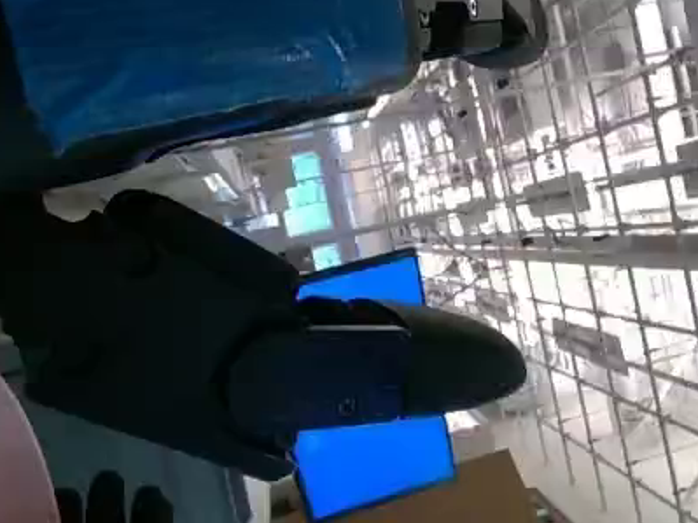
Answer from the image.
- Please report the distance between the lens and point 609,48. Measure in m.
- 3.436 m
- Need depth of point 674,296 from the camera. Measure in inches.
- 134.4 in
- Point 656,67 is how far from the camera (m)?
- 2.998 m
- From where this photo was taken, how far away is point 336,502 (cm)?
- 152.0 cm
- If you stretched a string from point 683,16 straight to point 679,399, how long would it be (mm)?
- 1967 mm
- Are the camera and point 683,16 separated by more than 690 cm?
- nope
